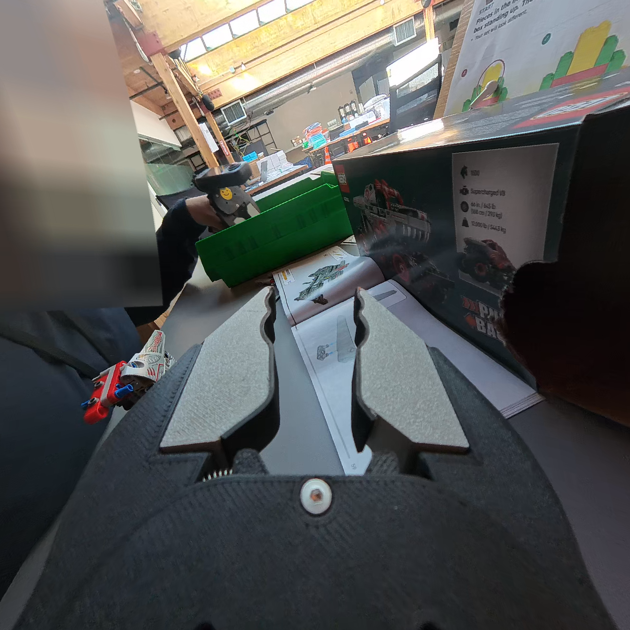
how far is the printed set box at [443, 218] from the point at [231, 249] in real life
Give it in inches. Roughly is fine.
15 inches
What's the range from the camera to the instruction booklet at [324, 327]? Give it in inches. Roughly is fine.
11 inches
Distance of the green bin at [272, 235] from the lens? Give it in inches. Roughly is fine.
18 inches
What depth would a depth sensor at the camera report for the printed set box at [443, 218]? Give it in inches. Roughly is fine.
7 inches
Checking: how far is the point at [624, 23] from my camera right now? Give it in inches. Roughly is fine.
7 inches
Which one is deeper in the image, the point at [558, 187] or the point at [400, 263]?
the point at [400, 263]
What depth does the camera see the point at [336, 452] at? Give it in inches. Roughly is fine.
7 inches
How far is it from the green bin at [272, 235] over to the point at [400, 263]? Give it in inches. Roughly is fine.
11 inches
